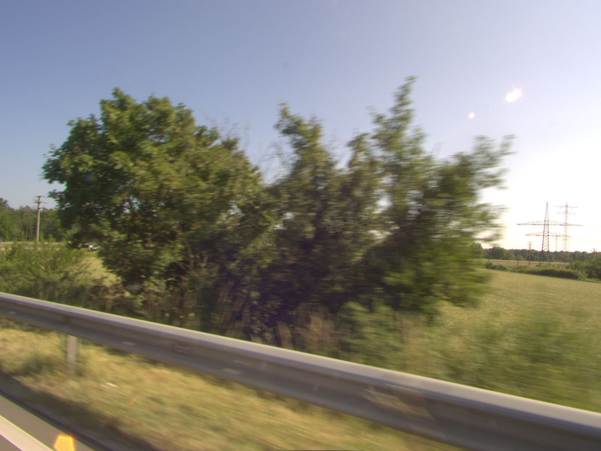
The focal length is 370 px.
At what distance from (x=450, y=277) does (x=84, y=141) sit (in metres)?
8.84

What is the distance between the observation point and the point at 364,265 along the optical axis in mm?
6571

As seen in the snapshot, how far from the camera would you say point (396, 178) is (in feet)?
21.4

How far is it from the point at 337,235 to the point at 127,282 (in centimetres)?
628

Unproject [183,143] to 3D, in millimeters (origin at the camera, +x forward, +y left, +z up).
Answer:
(10369, 3204, 2172)

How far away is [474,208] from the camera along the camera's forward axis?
7037 millimetres

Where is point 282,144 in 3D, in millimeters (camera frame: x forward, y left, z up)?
(7628, 356, 1602)

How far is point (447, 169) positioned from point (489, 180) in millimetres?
801

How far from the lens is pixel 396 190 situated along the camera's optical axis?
6.83 meters

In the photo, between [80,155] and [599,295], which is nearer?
[80,155]

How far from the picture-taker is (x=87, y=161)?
910 cm

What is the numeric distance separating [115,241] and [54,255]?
1096 cm

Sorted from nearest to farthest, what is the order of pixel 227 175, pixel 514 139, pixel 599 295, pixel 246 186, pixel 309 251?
pixel 514 139
pixel 309 251
pixel 227 175
pixel 246 186
pixel 599 295

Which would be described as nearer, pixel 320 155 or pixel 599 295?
pixel 320 155

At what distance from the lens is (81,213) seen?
38.0 feet

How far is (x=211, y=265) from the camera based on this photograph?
10763 mm

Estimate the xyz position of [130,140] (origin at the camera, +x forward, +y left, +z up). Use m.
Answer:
(9.88, 4.39, 2.12)

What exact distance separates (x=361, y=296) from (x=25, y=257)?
1833 cm

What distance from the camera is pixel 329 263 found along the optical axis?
719 cm

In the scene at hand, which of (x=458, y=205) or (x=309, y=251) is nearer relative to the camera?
(x=458, y=205)

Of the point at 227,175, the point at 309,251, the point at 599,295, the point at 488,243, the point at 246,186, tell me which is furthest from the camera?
the point at 599,295

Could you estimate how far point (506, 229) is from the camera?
6.21 m

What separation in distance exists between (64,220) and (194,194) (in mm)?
5045
